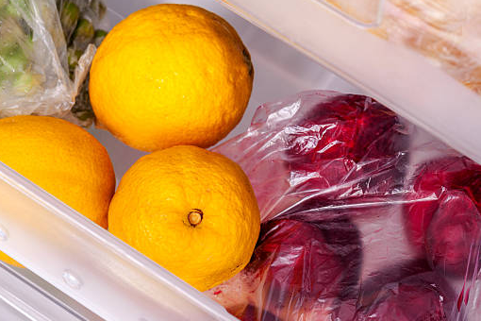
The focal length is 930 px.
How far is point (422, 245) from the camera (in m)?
0.445
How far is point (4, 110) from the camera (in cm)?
49.0
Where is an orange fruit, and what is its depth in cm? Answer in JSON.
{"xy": [47, 165], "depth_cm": 44.6}
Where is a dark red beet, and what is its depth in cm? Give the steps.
Position in the image: (347, 147)
Endpoints: (287, 154), (406, 141)
Size in pixels = sqrt((406 - 287)**2 + (154 - 141)**2) = 120 px
Actual size ~ 6.0 cm
Depth = focal length * actual size / size in pixels = 930 * 6.0 / 120 = 46.5 cm
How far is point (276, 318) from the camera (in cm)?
43.1
